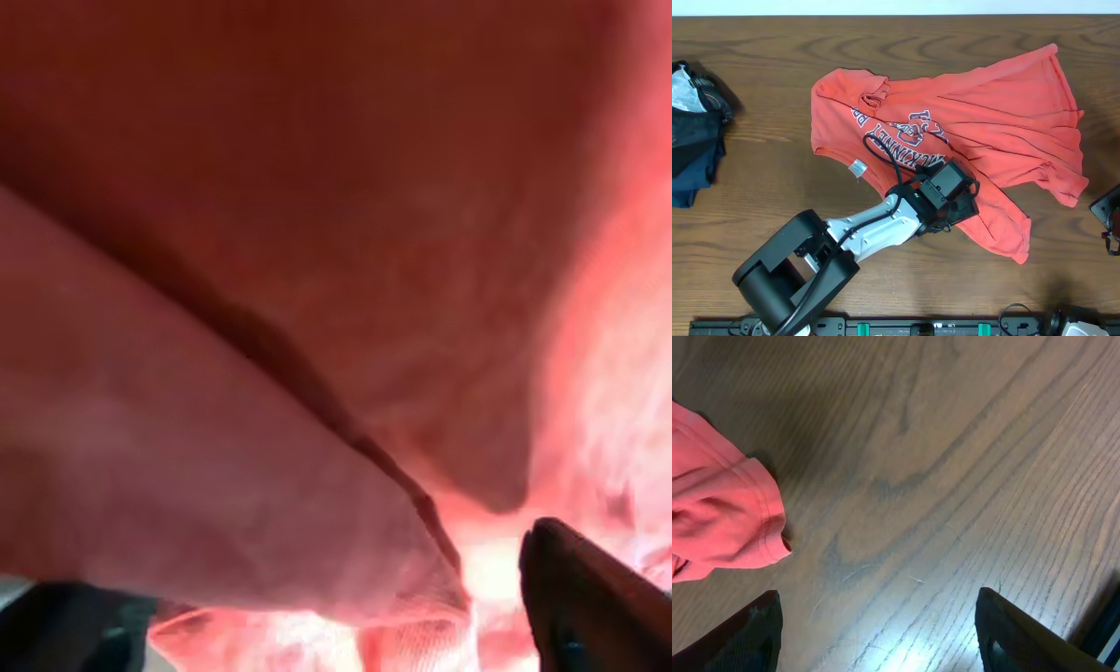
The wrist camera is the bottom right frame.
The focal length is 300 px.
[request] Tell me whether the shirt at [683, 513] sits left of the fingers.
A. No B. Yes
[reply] B
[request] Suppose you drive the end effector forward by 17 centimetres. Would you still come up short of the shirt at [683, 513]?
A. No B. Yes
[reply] A
